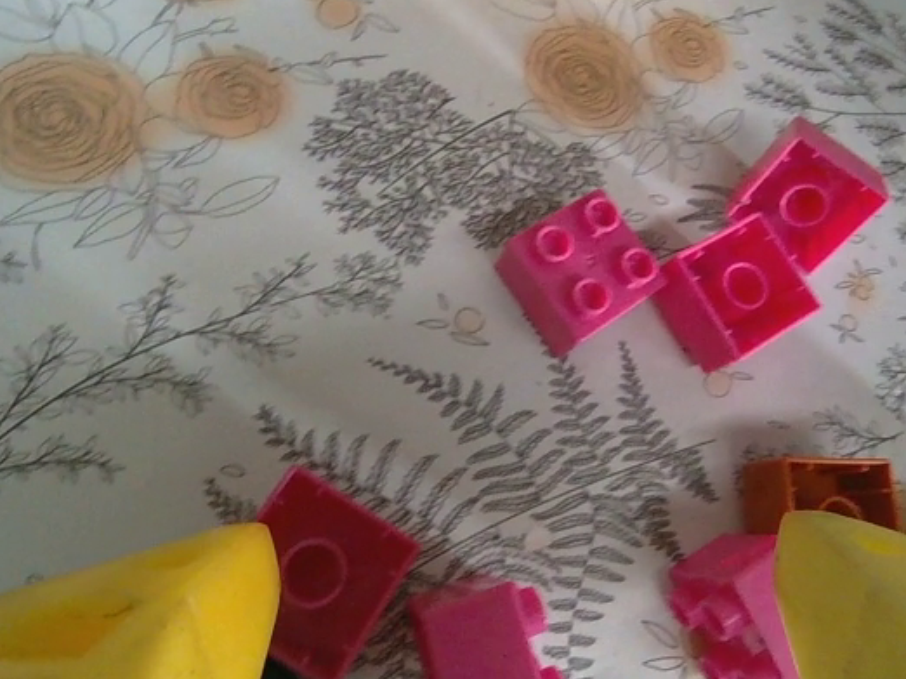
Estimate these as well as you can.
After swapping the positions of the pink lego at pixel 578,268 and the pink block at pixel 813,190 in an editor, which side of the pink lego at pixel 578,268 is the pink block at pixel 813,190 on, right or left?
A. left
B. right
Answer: A
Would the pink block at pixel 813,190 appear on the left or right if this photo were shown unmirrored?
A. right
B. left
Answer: A
